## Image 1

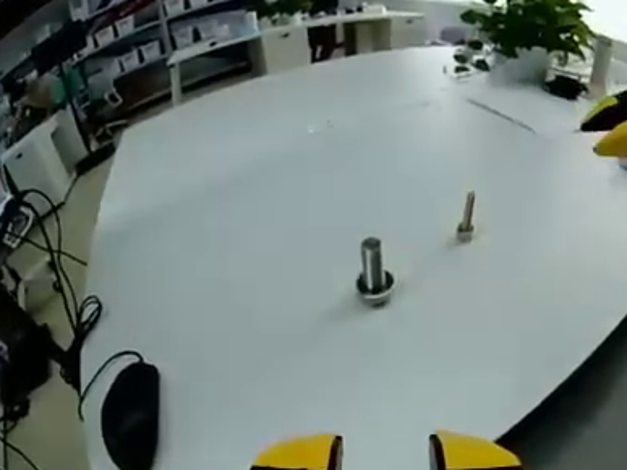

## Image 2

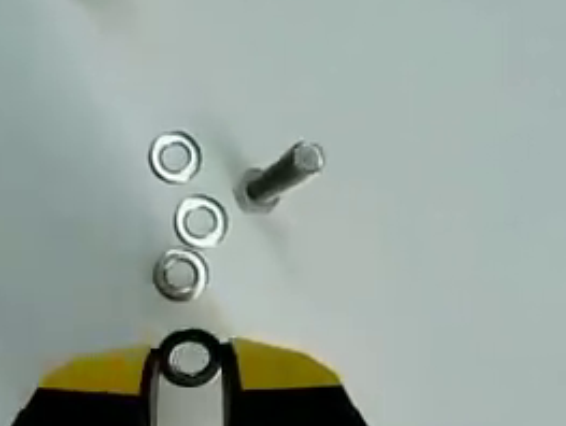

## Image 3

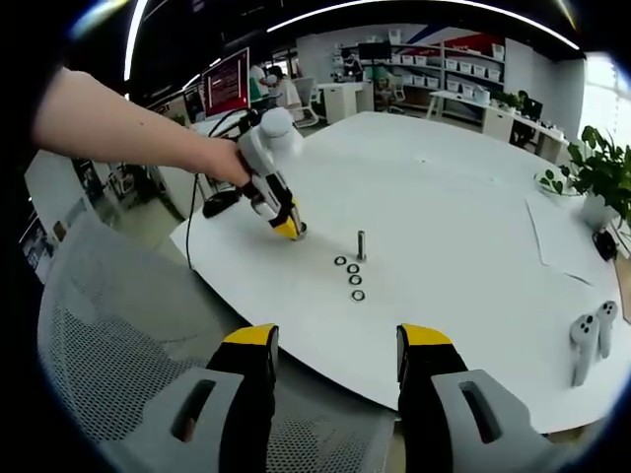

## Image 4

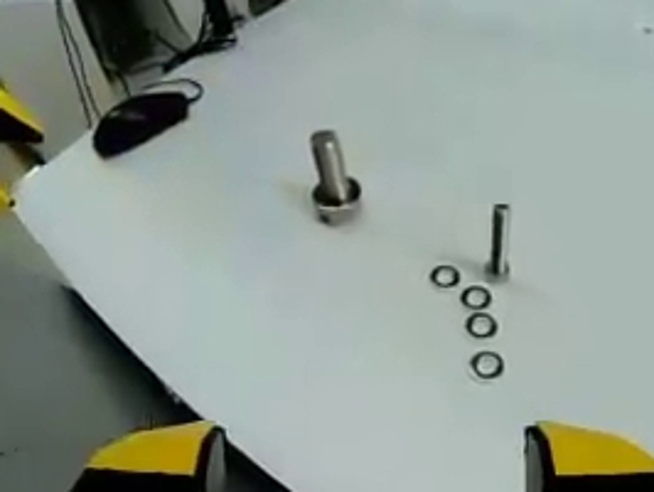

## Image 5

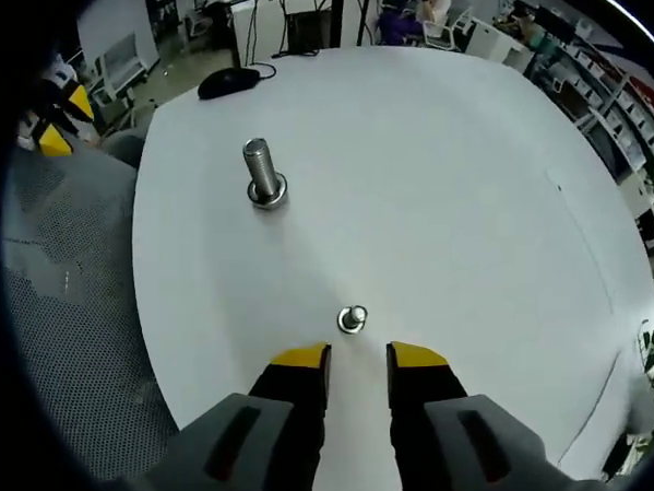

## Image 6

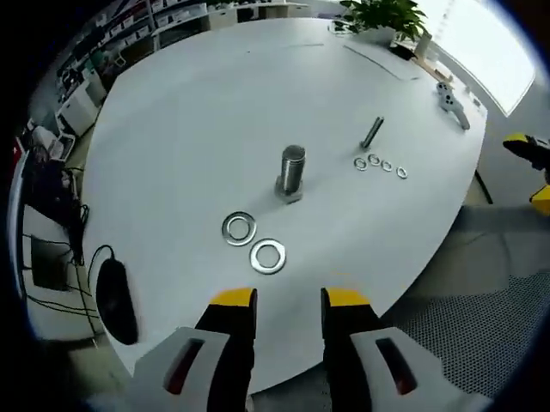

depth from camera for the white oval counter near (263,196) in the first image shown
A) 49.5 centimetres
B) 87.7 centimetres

A)

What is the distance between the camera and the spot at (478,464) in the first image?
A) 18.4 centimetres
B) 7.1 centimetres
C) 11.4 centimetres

B)

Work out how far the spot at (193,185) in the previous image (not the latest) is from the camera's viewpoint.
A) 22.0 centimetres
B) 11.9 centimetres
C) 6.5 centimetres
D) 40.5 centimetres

A)

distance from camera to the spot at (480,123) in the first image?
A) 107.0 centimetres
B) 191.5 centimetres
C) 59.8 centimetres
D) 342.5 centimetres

C)

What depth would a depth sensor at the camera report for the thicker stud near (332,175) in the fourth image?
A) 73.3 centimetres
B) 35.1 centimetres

B)

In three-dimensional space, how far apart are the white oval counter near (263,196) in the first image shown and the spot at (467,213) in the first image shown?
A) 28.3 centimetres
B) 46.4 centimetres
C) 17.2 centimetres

A)

